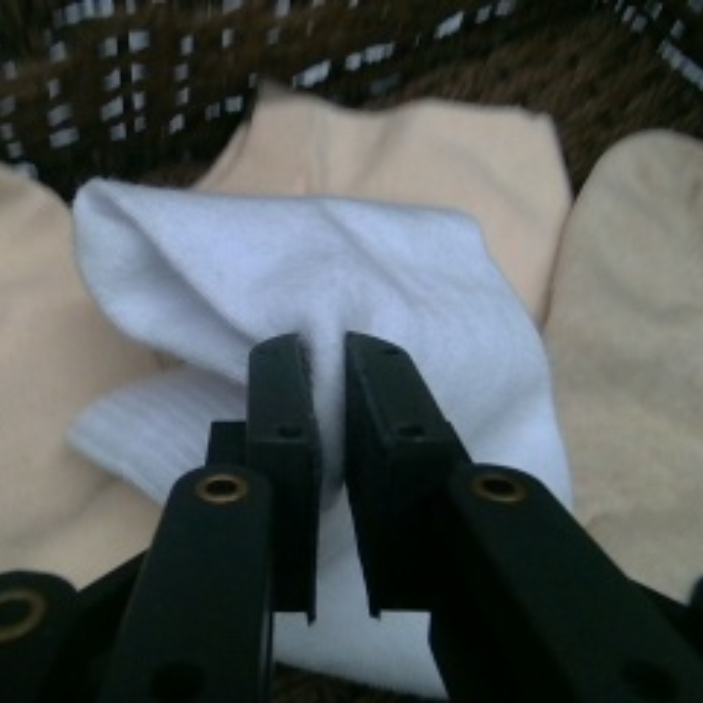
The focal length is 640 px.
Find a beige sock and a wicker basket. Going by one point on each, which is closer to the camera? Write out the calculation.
Beige sock: pixel (432, 153), depth ≈ 18.5 cm
Wicker basket: pixel (86, 89), depth ≈ 15.6 cm
Comparison: 15.6 < 18.5
Answer: wicker basket
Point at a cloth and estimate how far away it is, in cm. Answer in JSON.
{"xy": [218, 270], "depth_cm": 11.2}
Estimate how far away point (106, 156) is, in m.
0.18
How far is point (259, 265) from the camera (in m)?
0.12
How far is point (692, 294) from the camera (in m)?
0.18
